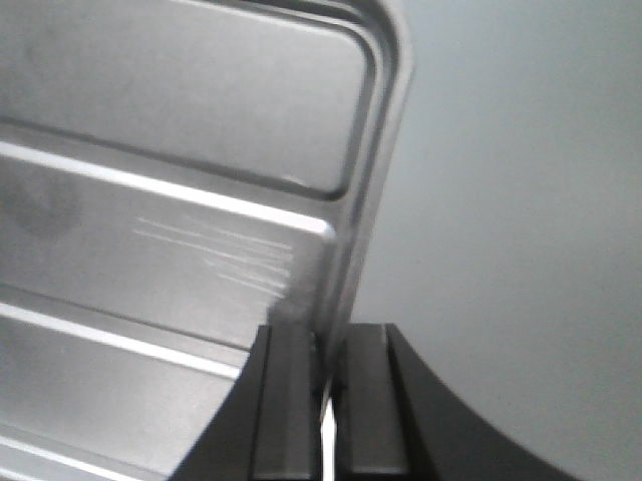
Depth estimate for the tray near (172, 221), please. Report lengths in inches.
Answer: ~5.3 in
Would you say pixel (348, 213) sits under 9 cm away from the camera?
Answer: No
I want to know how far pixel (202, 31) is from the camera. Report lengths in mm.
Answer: ~124 mm
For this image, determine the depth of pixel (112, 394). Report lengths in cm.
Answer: ~15.0 cm
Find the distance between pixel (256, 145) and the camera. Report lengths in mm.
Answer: ~128 mm
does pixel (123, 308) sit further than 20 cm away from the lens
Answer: No
